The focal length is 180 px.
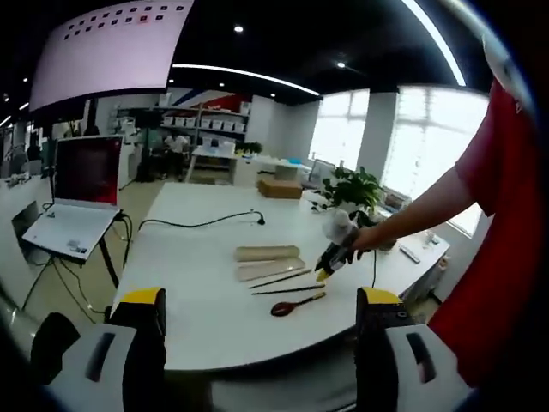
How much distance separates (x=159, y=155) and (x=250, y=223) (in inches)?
173.25

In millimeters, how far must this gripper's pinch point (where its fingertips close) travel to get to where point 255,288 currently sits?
386

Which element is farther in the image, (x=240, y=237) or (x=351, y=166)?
(x=351, y=166)

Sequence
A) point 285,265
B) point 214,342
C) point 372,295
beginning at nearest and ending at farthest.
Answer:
point 372,295 < point 214,342 < point 285,265

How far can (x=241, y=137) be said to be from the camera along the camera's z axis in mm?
5939

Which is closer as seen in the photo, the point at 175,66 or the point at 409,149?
the point at 409,149

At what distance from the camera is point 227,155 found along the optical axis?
3320 millimetres

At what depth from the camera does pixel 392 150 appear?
8.002 feet

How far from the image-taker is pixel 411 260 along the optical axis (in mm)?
743

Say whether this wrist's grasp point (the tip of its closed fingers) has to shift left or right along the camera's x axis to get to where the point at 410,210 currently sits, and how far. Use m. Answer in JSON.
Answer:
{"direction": "right", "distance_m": 0.302}

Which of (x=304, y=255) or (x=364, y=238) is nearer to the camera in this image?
(x=364, y=238)

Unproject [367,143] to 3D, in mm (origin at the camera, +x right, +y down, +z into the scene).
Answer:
(1842, -1202, 2900)

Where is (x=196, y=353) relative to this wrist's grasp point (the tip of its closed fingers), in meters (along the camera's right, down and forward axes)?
(-0.140, 0.236, 0.128)

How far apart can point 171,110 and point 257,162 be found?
4192 millimetres

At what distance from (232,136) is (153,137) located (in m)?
2.84

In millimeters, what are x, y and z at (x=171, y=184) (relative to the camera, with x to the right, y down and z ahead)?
(-684, -168, 1144)

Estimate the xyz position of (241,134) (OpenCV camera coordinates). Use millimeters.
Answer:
(-963, -2549, 5899)

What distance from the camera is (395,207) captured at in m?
1.77

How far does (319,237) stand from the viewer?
0.84 meters

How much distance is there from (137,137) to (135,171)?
89.3 centimetres

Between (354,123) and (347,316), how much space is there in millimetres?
4019

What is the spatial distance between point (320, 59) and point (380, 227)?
4.06 metres

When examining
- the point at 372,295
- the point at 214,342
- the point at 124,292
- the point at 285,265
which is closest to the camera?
the point at 372,295

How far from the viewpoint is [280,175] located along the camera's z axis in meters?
4.42

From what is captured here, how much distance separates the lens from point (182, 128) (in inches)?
200.25

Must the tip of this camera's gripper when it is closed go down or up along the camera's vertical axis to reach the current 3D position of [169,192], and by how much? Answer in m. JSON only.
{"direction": "up", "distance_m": 0.144}

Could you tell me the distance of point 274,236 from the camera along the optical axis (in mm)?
767
